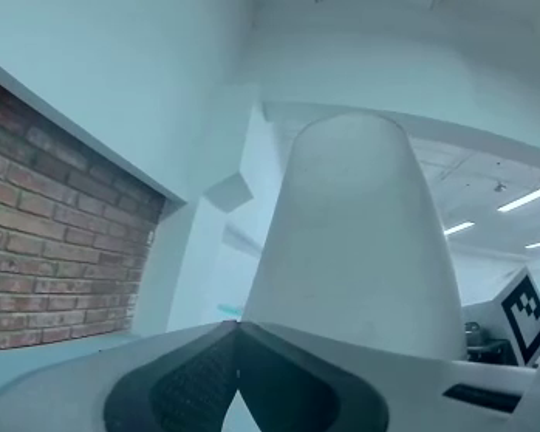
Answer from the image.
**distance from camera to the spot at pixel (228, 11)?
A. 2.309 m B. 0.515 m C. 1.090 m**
C.

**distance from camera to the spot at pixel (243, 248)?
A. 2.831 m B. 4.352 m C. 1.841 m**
A.

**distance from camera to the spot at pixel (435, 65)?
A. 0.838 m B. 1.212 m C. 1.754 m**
B.

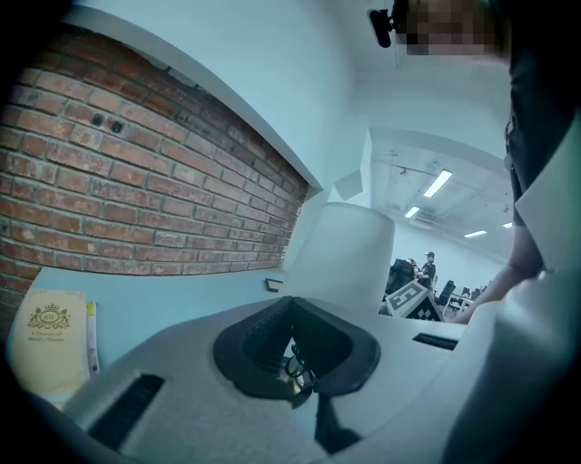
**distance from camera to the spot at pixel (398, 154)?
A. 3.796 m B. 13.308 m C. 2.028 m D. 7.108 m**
C.

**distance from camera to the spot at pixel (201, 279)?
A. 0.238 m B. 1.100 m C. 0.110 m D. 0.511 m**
D.

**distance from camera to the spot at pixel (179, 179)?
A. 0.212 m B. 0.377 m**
B.

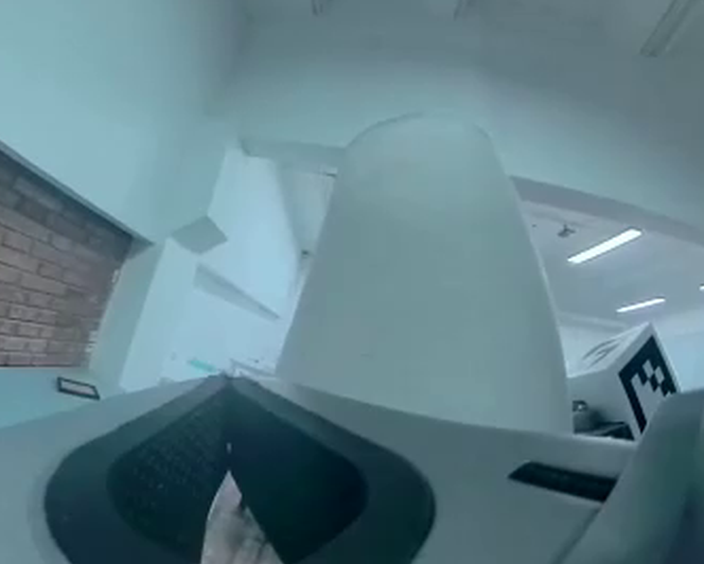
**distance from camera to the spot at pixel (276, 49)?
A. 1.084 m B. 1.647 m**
B.

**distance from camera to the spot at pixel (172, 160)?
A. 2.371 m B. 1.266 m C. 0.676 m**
B.

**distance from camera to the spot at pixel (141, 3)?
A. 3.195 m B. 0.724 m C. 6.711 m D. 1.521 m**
B.

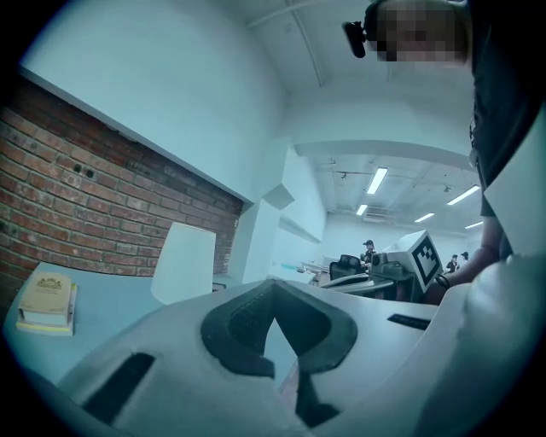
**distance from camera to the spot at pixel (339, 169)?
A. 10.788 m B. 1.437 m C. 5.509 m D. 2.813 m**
D.

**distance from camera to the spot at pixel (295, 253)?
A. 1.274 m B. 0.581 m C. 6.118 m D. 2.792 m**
D.

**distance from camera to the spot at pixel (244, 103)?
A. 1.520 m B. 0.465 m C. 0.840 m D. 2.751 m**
C.

